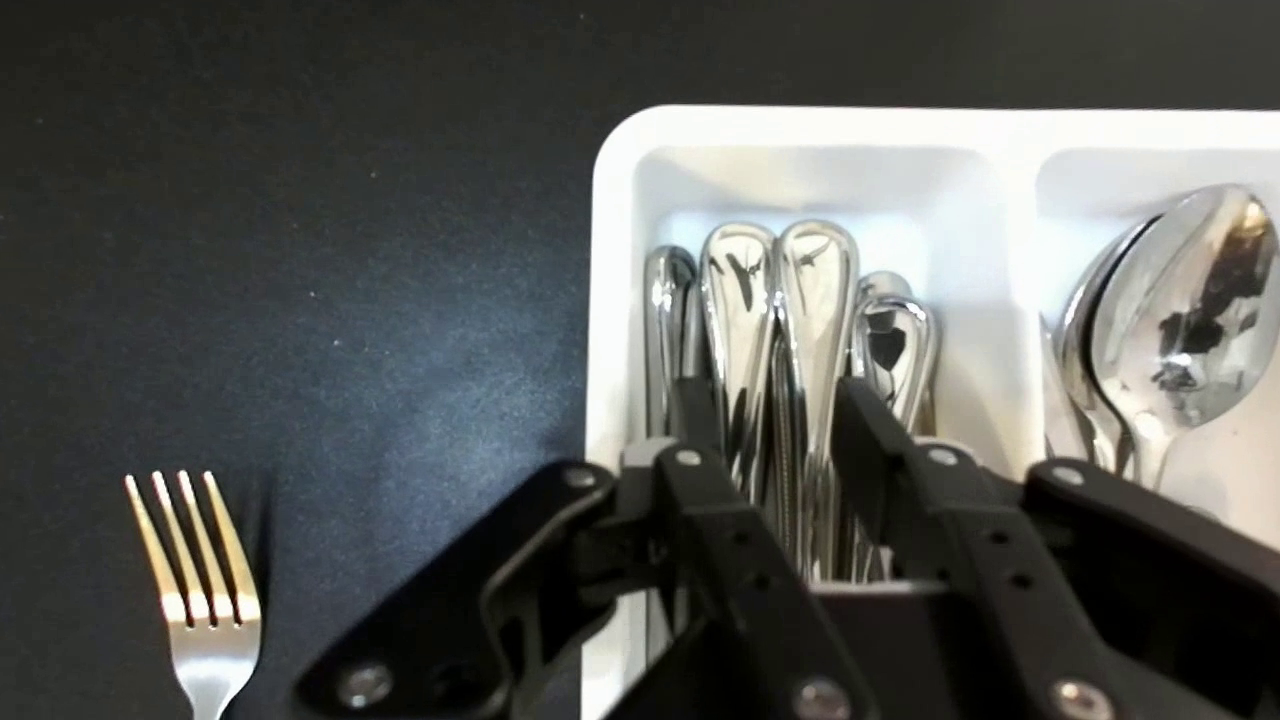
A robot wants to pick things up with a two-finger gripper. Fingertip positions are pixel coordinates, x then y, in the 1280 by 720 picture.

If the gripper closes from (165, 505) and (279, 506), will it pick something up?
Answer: Yes

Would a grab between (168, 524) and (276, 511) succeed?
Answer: Yes

